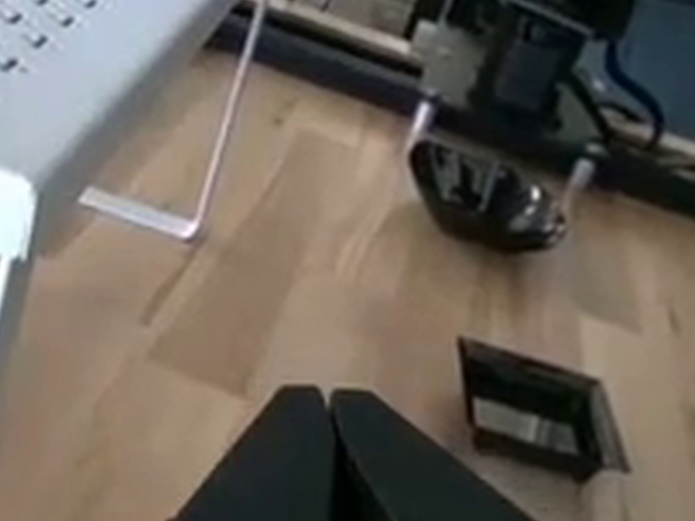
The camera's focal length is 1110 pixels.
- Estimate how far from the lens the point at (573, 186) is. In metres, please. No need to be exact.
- I'd estimate 0.72 metres.
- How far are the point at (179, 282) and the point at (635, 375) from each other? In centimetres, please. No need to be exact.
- 22 centimetres or so.
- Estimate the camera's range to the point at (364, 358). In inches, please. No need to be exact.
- That's 18 inches.
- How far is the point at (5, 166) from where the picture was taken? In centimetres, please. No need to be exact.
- I'd say 15 centimetres.
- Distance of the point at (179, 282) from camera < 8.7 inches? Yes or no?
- no
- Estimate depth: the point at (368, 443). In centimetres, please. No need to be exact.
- It's about 9 centimetres away.
